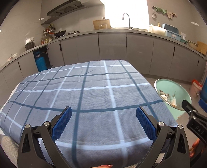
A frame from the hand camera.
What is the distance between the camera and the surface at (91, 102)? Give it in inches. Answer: ~9.6 inches
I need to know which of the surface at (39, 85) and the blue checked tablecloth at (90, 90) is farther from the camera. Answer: the surface at (39, 85)
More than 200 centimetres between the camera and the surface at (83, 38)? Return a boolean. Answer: false
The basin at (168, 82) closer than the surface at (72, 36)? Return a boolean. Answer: true
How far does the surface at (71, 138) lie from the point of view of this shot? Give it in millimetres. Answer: ~143 millimetres
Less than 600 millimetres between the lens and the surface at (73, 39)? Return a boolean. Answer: false
